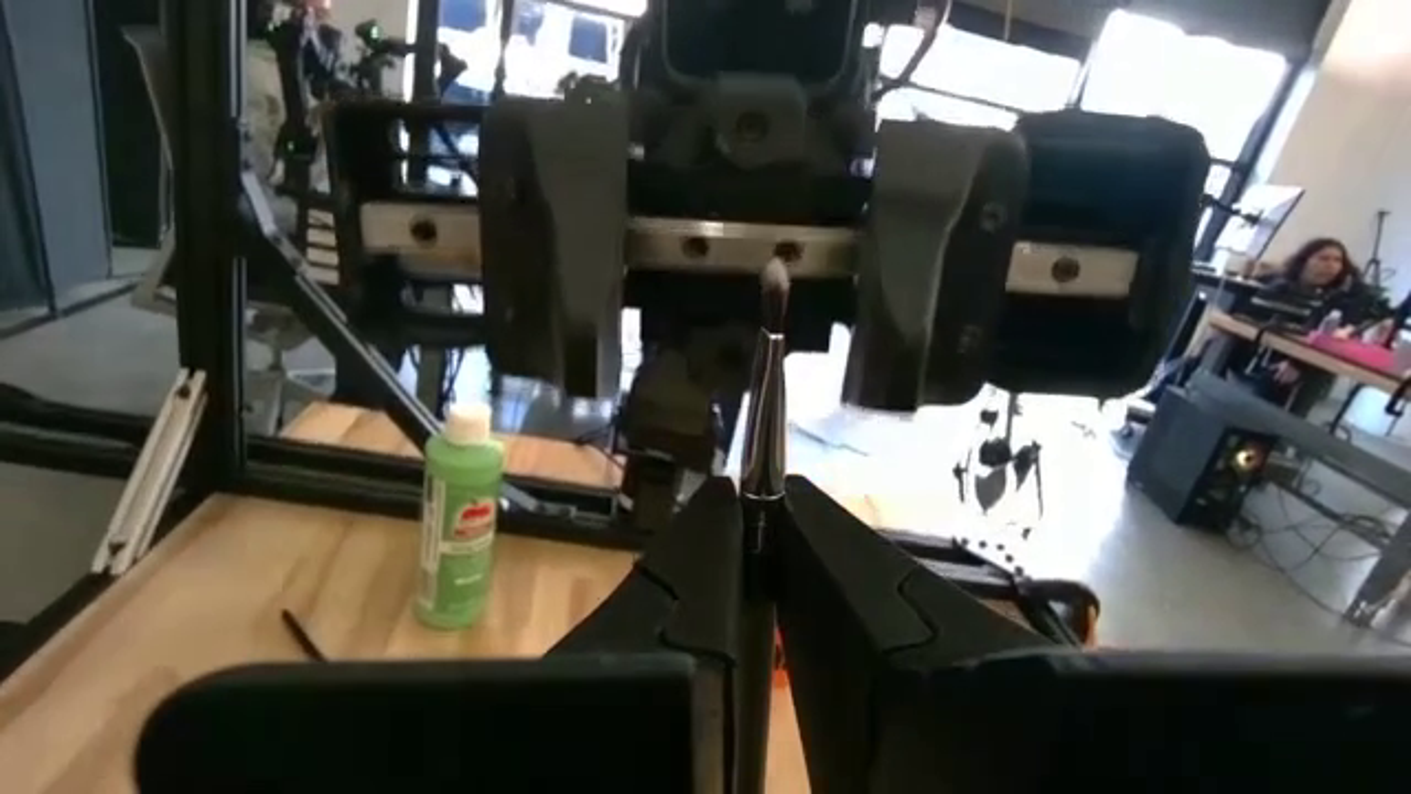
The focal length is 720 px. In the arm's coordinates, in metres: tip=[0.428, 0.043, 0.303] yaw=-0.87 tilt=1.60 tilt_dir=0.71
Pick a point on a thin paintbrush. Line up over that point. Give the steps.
Thin paintbrush: pixel (763, 387)
Spot straight below the gripper: (770, 511)
Gap right in the image ≈ -0.005 m
Gap up in the image ≈ -0.003 m
Image right, in the arm's axes = (cos(yaw), sin(yaw)) = (cos(-0.87), sin(-0.87)) = (0.645, -0.764)
Image up, in the arm's axes = (-sin(yaw), cos(yaw)) = (0.764, 0.645)
Move = gap right × image right + gap up × image up = -0.005 × (0.645, -0.764) + (-0.003) × (0.764, 0.645) = (-0.006, 0.002) m
New position = tip + move = (0.428, 0.043) + (-0.006, 0.002) = (0.422, 0.045) m
Length of the move = √((-0.006)² + 0.002²) = 0.006 m
Lined up already (within 0.02 m)? 0.006 < 0.02, so yes
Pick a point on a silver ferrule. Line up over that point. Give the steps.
Silver ferrule: pixel (759, 490)
Spot straight below the gripper: (770, 511)
Gap right in the image ≈ -0.003 m
Gap up in the image ≈ -0.008 m, after correcting for the viewing angle (in raw pixels, the point is above the landing spot)
Image right, in the arm's axes = (cos(yaw), sin(yaw)) = (cos(-0.87), sin(-0.87)) = (0.645, -0.764)
Image up, in the arm's axes = (-sin(yaw), cos(yaw)) = (0.764, 0.645)
Move = gap right × image right + gap up × image up = -0.003 × (0.645, -0.764) + (-0.008) × (0.764, 0.645) = (-0.008, -0.003) m
New position = tip + move = (0.428, 0.043) + (-0.008, -0.003) = (0.420, 0.040) m
Length of the move = √((-0.008)² + (-0.003)²) = 0.009 m
Lined up already (within 0.02 m)? 0.009 < 0.02, so yes
